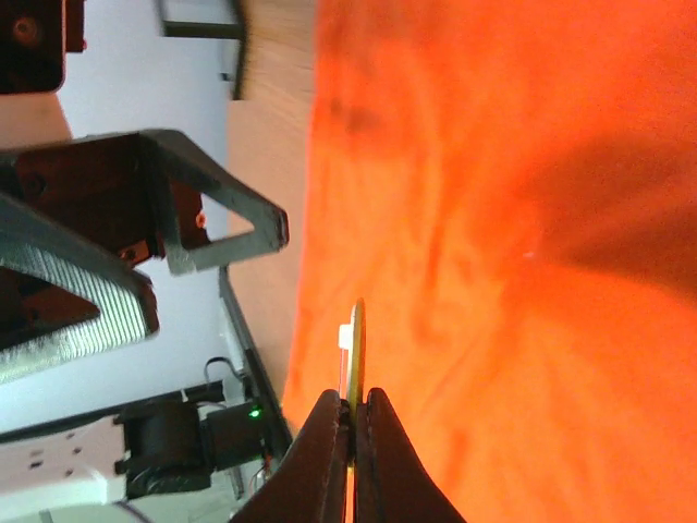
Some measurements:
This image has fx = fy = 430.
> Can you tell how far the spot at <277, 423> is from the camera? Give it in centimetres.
I'd say 45.3 centimeters.
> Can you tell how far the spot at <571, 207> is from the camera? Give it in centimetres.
I'd say 11.3 centimeters.
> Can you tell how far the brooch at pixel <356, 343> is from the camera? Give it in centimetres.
I'd say 9.7 centimeters.
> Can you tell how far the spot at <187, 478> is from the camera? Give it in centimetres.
I'd say 40.3 centimeters.
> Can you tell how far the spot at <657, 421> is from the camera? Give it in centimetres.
I'd say 10.0 centimeters.
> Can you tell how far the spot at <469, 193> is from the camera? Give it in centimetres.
I'd say 14.8 centimeters.
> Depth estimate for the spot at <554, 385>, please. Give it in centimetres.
About 12.5 centimeters.
